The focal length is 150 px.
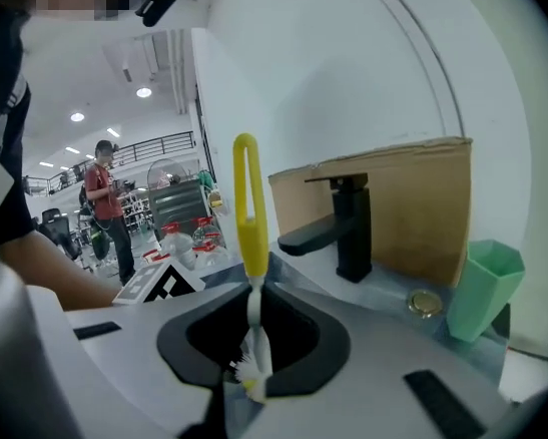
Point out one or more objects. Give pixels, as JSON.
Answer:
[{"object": "brush", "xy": [247, 216]}]

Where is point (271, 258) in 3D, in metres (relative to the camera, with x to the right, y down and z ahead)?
(-0.005, 0.102, 0.397)

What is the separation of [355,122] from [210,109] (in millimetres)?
1675

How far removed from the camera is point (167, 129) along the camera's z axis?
373.8cm

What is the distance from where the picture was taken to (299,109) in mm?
371

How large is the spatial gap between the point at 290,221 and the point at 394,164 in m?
0.41

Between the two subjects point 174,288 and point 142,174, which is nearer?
point 174,288

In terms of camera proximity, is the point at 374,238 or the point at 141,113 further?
the point at 141,113

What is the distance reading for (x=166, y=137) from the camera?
388.2 cm

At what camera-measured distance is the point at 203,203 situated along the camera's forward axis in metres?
1.24

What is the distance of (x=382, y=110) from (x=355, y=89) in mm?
74

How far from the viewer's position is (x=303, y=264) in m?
0.31

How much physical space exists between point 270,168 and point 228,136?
68.6 cm

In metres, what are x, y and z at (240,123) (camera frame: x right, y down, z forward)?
(-0.187, -0.553, 0.764)

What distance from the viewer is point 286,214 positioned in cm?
59.4

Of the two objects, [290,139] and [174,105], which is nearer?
[290,139]

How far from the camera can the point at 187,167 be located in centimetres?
442.2

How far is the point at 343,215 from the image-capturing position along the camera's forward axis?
0.20 meters
